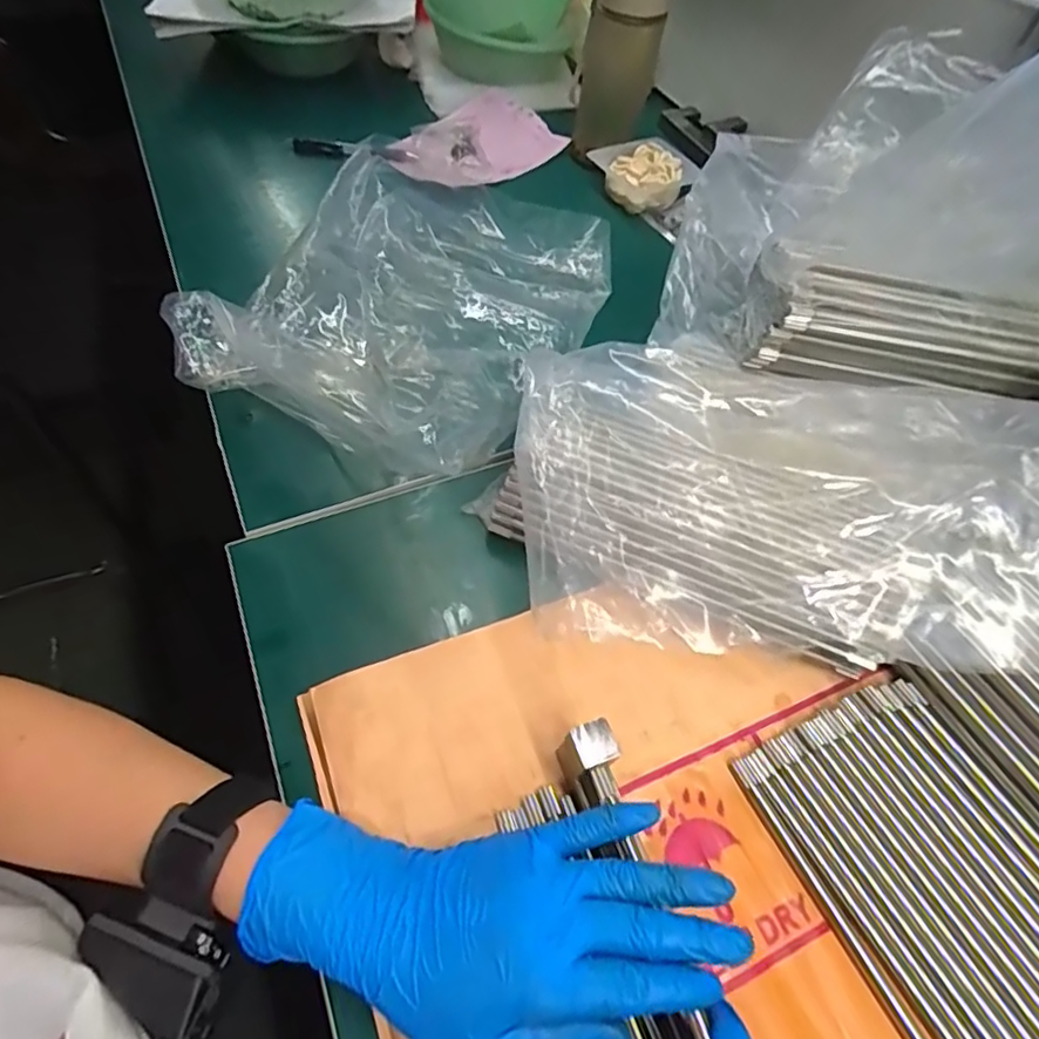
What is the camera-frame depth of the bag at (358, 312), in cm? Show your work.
Edges: (179, 292), (489, 460)
Physical size across the view ≈ 28.9 cm
Size in the image = √((489 - 179)² + (460 - 292)²) = 353 px
Focal length ≈ 660 px
Depth = focal length · physical size / size in the image = 660 · 28.9 / 353 = 54.0 cm
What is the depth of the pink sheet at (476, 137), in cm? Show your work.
Edges: (384, 154), (568, 138)
Physical size across the view ≈ 20.0 cm
Size in the image = √((568 - 384)² + (154 - 138)²) = 185 px
Depth = focal length · physical size / size in the image = 660 · 20.0 / 185 = 71.4 cm
